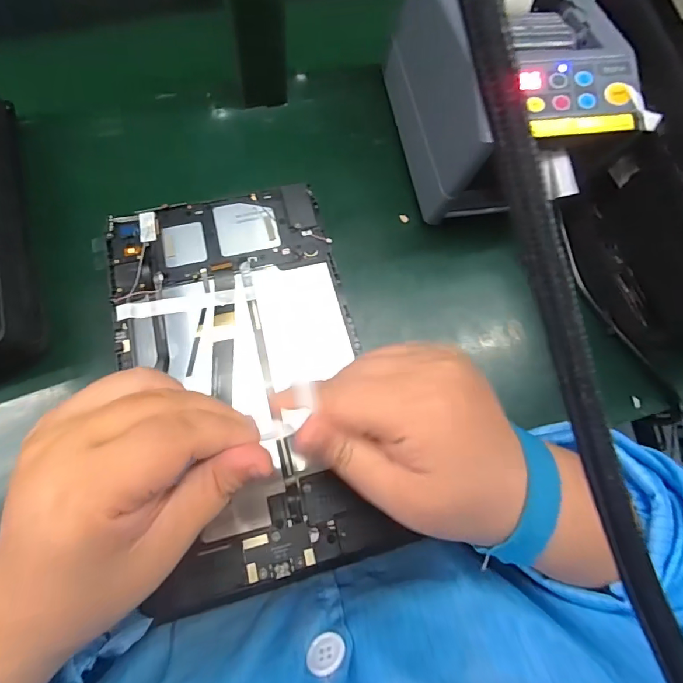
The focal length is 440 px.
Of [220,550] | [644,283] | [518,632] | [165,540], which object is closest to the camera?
[165,540]

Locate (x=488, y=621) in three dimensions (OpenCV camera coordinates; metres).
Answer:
(0.066, 0.125, 0.222)

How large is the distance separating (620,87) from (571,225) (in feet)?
0.401

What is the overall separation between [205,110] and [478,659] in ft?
1.411

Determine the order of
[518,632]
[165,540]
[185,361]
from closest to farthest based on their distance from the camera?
[165,540] → [518,632] → [185,361]

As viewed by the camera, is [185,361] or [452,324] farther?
[452,324]

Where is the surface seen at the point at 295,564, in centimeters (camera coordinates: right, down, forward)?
(-2.6, 11.4, 24.5)

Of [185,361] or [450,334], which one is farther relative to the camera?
[450,334]

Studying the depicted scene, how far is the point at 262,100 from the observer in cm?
38.0

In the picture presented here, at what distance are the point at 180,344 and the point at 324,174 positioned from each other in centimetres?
20.5

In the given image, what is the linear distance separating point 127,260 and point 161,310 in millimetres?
42

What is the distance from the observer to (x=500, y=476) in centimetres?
18.8

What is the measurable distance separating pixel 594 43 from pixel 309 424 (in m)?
0.300

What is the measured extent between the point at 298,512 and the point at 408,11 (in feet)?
1.213

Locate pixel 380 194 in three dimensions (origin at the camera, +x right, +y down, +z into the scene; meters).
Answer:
(0.034, -0.132, 0.381)

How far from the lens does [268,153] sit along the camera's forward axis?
1.241 ft

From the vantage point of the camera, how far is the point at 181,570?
0.238 meters

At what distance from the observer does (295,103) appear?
394mm

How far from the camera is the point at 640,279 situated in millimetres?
341

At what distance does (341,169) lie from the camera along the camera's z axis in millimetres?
384

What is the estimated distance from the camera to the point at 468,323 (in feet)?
1.147

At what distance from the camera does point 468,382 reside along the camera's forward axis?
184mm

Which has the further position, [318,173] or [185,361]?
[318,173]
